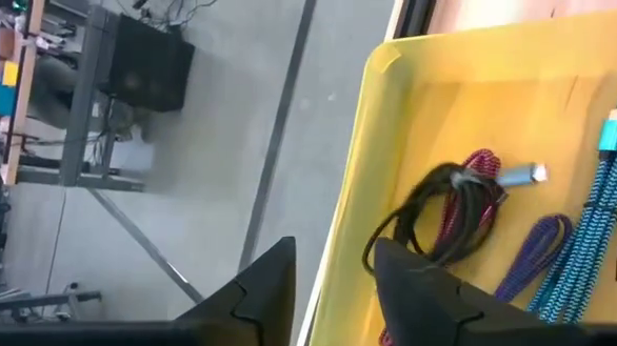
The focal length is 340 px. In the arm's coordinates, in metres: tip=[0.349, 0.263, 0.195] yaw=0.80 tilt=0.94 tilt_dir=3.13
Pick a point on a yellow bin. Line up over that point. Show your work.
Yellow bin: pixel (511, 88)
Going straight down, the gripper lands at: (503, 266)
Gap right in the image ~ 0.025 m
Gap up in the image ~ 0.130 m
Image right, in the arm's axes = (cos(yaw), sin(yaw)) = (cos(0.80), sin(0.80)) = (0.697, 0.717)
Image up, in the arm's axes = (-sin(yaw), cos(yaw)) = (-0.717, 0.697)
Move = gap right * image right + gap up * image up = 0.025 * (0.697, 0.717) + 0.130 * (-0.717, 0.697) = (-0.076, 0.109) m
New position = tip + move = (0.349, 0.263) + (-0.076, 0.109) = (0.273, 0.372) m
Distance to move = sqrt((-0.076)**2 + 0.109**2) = 0.133 m
Lined up before the move (within 0.02 m)? 0.133 >= 0.02, so no
